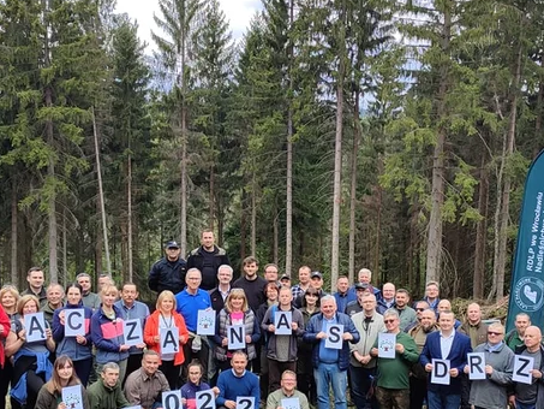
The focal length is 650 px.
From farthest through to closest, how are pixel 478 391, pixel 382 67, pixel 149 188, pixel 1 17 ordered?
1. pixel 149 188
2. pixel 1 17
3. pixel 382 67
4. pixel 478 391

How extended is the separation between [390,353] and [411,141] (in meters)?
13.9

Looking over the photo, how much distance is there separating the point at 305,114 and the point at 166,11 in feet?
31.3

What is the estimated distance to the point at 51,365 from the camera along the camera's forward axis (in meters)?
9.26

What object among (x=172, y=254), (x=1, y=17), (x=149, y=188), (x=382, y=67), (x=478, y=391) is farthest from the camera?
(x=149, y=188)

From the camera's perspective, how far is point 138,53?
114 ft

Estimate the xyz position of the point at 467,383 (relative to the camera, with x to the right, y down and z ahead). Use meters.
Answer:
(2.85, 2.59, 9.13)

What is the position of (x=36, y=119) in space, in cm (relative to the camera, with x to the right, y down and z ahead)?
(-952, -332, 2767)

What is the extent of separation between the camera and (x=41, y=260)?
38.6 meters

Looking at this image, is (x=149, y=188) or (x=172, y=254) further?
(x=149, y=188)

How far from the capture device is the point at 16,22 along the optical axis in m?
28.1

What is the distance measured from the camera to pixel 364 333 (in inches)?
389

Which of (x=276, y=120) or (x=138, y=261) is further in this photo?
(x=138, y=261)

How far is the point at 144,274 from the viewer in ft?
134

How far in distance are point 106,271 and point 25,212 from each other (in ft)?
24.3

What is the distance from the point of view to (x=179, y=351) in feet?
30.5

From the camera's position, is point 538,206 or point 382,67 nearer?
point 538,206

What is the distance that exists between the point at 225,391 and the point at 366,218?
98.2ft

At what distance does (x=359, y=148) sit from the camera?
102 feet

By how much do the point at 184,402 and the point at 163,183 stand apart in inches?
1098

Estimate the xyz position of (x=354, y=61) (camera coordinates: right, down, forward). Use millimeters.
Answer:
(3203, -5342, 25593)

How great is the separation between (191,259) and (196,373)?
107 inches

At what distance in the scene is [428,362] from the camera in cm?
895
